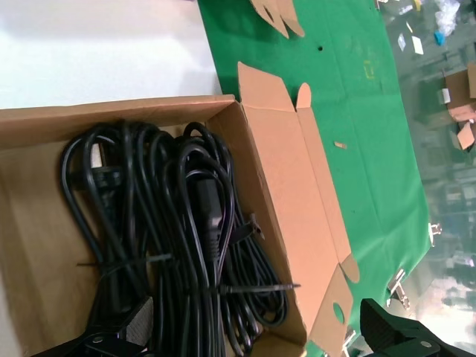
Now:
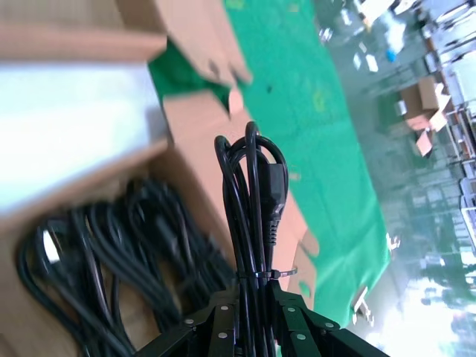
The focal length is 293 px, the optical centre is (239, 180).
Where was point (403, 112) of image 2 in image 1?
[447, 101]
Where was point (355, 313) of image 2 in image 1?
[390, 296]
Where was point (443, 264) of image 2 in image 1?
[472, 265]
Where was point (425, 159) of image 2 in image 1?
[465, 153]
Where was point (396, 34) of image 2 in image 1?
[448, 15]
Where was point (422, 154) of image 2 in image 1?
[463, 147]
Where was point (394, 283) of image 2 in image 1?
[416, 280]
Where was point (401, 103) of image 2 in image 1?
[445, 90]
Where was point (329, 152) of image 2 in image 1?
[377, 124]
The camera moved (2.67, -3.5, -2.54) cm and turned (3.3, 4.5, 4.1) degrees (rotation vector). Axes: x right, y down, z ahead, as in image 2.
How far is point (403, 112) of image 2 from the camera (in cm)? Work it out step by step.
Same point in image 1: (447, 101)
Lens distortion: small
Without the rotation = (447, 101) rotated by (-3.3, -4.5, -4.1) degrees = (406, 109)
Shift in x = 406 − 403 = 3 px, too small to triangulate
Depth ≈ 375.1 cm
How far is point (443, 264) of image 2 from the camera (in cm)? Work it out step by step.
Same point in image 1: (472, 265)
Lens distortion: small
Without the rotation = (472, 265) rotated by (-3.3, -4.5, -4.1) degrees = (446, 263)
Shift in x = 446 − 443 = 3 px, too small to triangulate
Depth ≈ 401.5 cm
